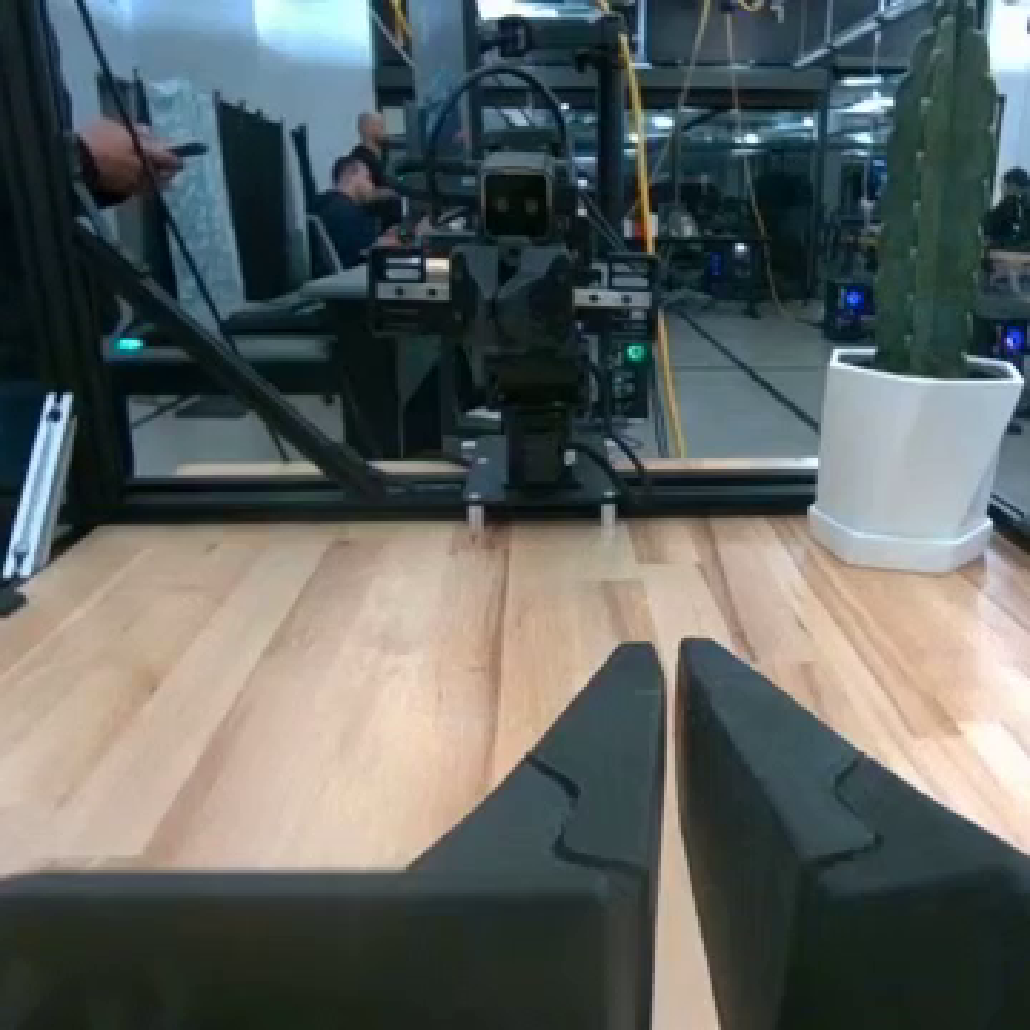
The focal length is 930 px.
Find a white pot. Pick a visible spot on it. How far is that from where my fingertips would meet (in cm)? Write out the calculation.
Where the fingertips would meet: pixel (672, 677), depth ≈ 10.9 cm
White pot: pixel (911, 439), depth ≈ 62.3 cm
Forward = object depth − fingertip depth = 62.3 − 10.9 = 51.4 cm
Right of the fingertips ≈ 21.1 cm
Down from the fingertips ≈ -7.3 cm
Total distance = √(forward² + right² + down²) = √(51.4² + 21.1² + (-7.3)²) = 56.0 cm
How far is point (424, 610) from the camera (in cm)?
59.8
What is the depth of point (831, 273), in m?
6.054
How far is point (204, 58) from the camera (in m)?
5.701
